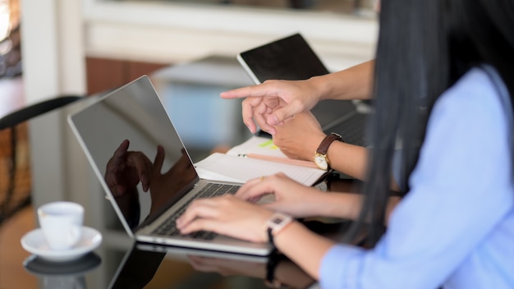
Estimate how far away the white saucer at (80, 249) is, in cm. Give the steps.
Opposite edges: (20, 243), (102, 239)
Real span ≈ 12.4 cm
Span in pixels = sqrt((102 - 20)^2 + (243 - 239)^2) = 82 px
Focal length ≈ 1130 px
Distance = focal length * real span / span in pixels = 1130 * 12.4 / 82 = 170.9 cm
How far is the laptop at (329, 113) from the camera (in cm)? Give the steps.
Opposite edges: (262, 45), (364, 145)
Real span ≈ 31.2 cm
Span in pixels = sqrt((364 - 262)^2 + (145 - 45)^2) = 143 px
Distance = focal length * real span / span in pixels = 1130 * 31.2 / 143 = 246.5 cm
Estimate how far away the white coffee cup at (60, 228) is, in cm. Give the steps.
Opposite edges: (60, 201), (60, 249)
Real span ≈ 7.3 cm
Span in pixels = 249 - 201 = 48 px
Distance = focal length * real span / span in pixels = 1130 * 7.3 / 48 = 171.9 cm
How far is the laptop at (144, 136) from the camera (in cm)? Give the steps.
Opposite edges: (141, 76), (241, 253)
Real span ≈ 33.1 cm
Span in pixels = sqrt((241 - 141)^2 + (253 - 76)^2) = 203 px
Distance = focal length * real span / span in pixels = 1130 * 33.1 / 203 = 184.3 cm
